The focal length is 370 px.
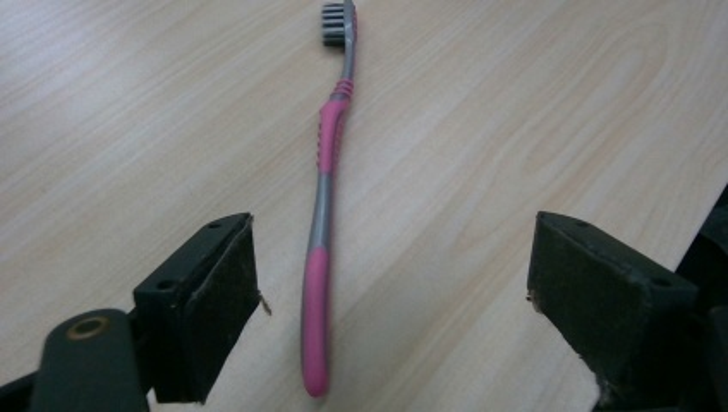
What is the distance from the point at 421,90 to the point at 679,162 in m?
0.118

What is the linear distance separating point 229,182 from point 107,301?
6.4 cm

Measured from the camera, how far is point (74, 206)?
156 mm

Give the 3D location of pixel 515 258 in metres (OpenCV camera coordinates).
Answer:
(0.060, 0.021, 0.145)

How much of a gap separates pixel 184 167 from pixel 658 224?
0.201 meters

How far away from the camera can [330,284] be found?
141 mm

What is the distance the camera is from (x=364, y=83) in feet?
0.600

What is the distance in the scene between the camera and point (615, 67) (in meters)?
0.185

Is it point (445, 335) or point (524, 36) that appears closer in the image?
point (445, 335)

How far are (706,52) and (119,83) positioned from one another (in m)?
0.298

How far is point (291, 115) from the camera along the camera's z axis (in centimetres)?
17.5

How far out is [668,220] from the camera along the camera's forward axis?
0.151m

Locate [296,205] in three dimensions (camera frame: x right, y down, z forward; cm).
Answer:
(-2.8, 0.0, 15.5)

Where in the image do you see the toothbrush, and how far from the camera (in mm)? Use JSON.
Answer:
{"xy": [325, 198], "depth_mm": 152}

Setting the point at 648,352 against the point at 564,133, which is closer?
the point at 648,352

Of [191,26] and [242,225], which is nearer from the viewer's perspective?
[242,225]

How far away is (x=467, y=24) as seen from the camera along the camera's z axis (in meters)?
0.199

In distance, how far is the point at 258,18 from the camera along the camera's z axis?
0.667ft
